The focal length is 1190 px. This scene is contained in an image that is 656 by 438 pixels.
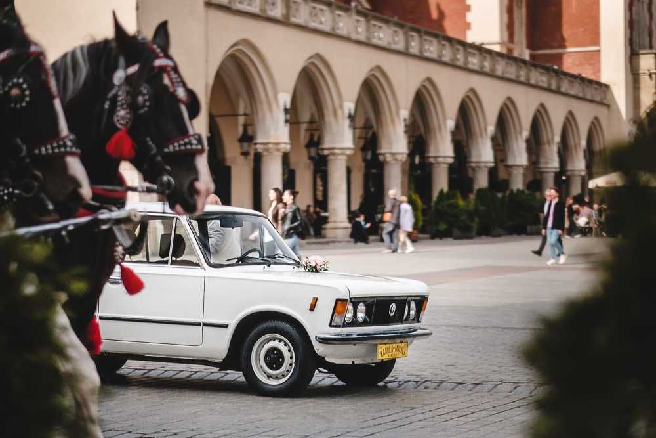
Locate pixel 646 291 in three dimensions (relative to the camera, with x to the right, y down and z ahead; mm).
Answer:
(618, 141, 2309)

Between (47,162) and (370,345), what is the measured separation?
16.2 feet

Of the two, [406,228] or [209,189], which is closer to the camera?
[209,189]

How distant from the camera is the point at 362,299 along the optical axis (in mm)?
8867

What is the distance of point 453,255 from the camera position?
2931cm

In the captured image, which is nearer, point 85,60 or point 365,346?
point 85,60

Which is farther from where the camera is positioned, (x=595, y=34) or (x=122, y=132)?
(x=595, y=34)

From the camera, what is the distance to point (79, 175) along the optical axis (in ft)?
14.3

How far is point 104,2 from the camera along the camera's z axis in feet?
87.3

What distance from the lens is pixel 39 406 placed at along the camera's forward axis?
2.38 meters

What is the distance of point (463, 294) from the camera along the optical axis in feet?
59.2

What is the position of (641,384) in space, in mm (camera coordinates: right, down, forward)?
(612, 323, 2320)

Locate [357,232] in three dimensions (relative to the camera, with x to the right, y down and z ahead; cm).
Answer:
(91, 41, 3722)

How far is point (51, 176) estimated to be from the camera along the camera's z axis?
170 inches

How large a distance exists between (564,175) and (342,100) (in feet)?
88.3

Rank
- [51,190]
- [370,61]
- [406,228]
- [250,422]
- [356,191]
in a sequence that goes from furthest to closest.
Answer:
1. [356,191]
2. [370,61]
3. [406,228]
4. [250,422]
5. [51,190]

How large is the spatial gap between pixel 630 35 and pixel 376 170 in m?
25.2

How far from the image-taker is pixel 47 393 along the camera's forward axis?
2398 mm

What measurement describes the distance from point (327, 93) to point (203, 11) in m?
7.56

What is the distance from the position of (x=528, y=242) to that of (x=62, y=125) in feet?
118

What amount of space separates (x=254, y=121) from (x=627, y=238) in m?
31.8

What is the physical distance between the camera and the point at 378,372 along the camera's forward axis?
9711 millimetres

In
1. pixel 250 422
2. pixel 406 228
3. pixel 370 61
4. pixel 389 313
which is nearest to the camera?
pixel 250 422
